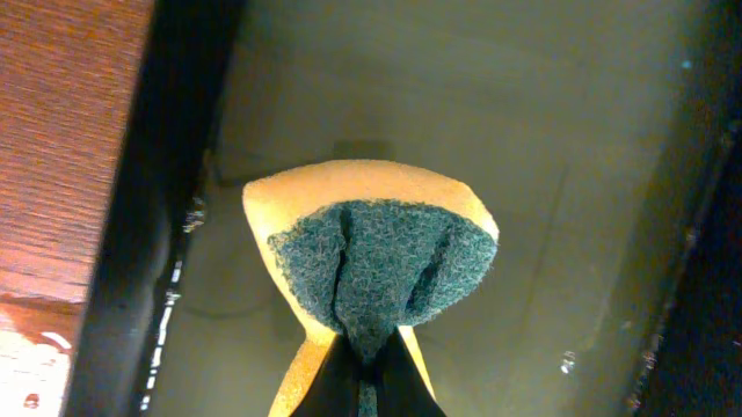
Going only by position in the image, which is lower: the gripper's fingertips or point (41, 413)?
point (41, 413)

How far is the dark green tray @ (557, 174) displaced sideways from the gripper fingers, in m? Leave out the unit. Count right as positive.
+0.067

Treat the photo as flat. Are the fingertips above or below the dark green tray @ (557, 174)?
below

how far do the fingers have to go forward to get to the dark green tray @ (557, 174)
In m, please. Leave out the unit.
0.056

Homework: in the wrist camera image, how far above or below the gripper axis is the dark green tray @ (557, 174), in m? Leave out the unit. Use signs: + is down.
-0.024

